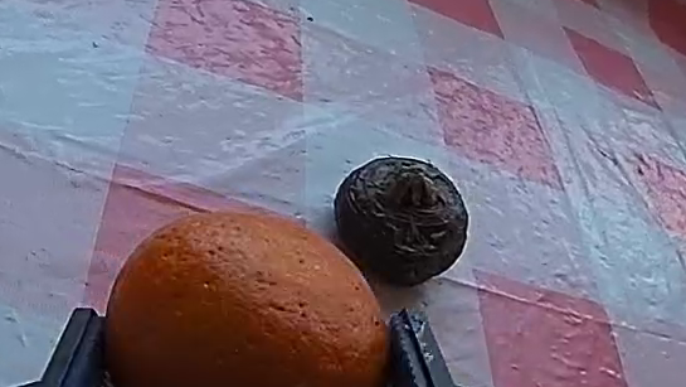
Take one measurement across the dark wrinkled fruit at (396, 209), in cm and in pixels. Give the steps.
Real size ≈ 3.6 cm
Opposite edges: (373, 161), (430, 277)
Apparent size = √((430 − 373)² + (277 − 161)²) = 129 px
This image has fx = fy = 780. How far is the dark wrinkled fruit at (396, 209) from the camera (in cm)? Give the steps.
Depth = focal length × real size ÷ apparent size = 780 × 3.6 ÷ 129 = 21.8 cm
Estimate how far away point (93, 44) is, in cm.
24.6
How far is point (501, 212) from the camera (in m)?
0.262
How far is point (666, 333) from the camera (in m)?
0.246
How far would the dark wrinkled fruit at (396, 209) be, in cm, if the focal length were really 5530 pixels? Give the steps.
Depth = focal length × real size ÷ apparent size = 5530 × 3.6 ÷ 129 = 154.3 cm
